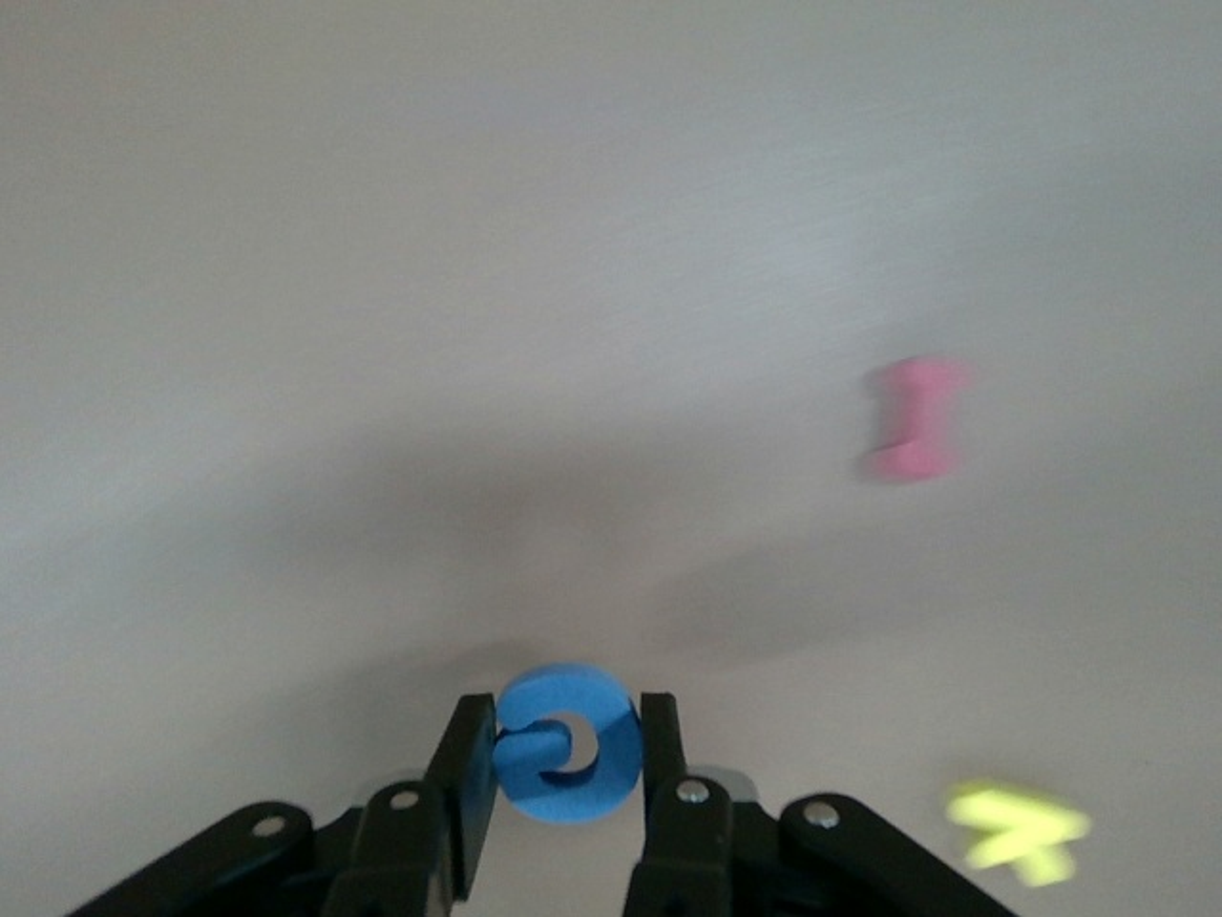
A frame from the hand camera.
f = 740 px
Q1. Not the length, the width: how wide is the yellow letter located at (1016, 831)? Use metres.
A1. 0.022

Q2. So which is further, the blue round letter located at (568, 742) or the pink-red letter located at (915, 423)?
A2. pink-red letter

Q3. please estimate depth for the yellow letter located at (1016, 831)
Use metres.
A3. 0.208

